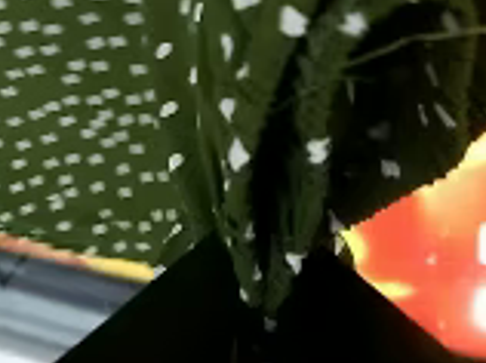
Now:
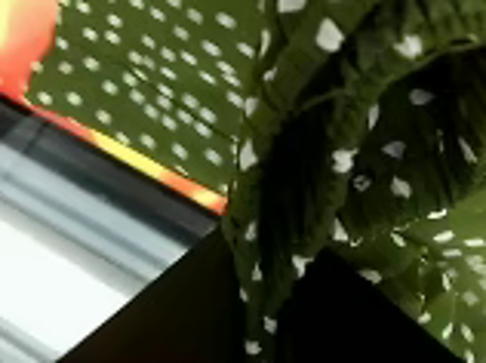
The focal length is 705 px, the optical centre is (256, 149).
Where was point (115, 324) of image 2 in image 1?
on the gripper
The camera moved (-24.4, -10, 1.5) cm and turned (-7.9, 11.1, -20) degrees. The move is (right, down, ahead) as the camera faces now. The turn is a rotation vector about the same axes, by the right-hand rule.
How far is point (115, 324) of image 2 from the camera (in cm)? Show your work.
In image 1: it moves with the camera, so can't triangulate
Depth ~ 15.4 cm
